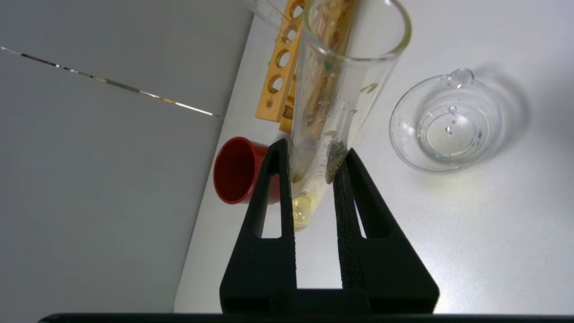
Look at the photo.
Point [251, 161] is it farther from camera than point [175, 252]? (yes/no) No.
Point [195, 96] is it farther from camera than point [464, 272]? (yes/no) Yes.
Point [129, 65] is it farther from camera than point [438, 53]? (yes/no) Yes.
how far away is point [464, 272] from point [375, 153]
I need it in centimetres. About 14.3 centimetres.
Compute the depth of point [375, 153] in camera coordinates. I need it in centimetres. About 33.1 centimetres.
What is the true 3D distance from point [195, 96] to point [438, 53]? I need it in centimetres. About 36.3 centimetres.
